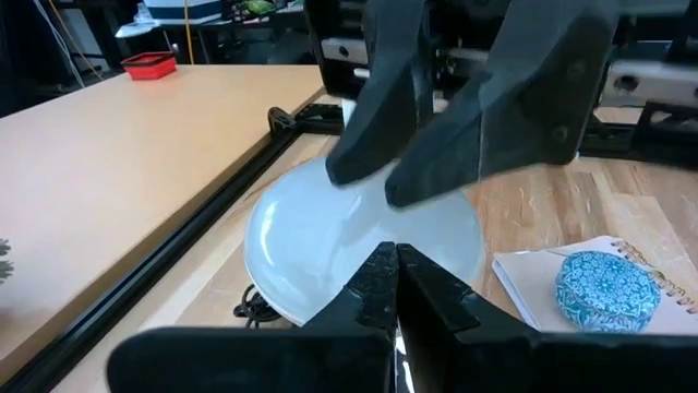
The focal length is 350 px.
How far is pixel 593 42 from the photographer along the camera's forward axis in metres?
0.10

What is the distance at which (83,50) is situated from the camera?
10.521 feet

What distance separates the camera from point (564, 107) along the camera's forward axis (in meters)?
0.11

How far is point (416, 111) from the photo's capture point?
0.13 meters

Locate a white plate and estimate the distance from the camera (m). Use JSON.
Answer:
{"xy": [328, 234], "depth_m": 0.146}

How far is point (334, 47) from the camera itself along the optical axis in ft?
0.58

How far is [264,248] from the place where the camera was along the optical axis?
5.61 inches

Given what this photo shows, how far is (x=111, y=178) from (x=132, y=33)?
209.8 centimetres

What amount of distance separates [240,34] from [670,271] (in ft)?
7.34

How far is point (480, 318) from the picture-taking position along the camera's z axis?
6.2 centimetres

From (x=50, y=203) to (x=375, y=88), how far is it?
58.9 cm

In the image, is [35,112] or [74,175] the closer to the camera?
[74,175]

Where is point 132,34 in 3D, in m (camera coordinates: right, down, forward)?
(-1.341, -1.008, 2.132)

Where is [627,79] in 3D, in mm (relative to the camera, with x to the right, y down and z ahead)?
(90, -40, 115)

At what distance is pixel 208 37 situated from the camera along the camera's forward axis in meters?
2.11

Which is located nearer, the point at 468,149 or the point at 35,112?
the point at 468,149

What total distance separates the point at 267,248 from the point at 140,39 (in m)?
2.60

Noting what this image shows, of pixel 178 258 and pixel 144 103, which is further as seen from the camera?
pixel 144 103
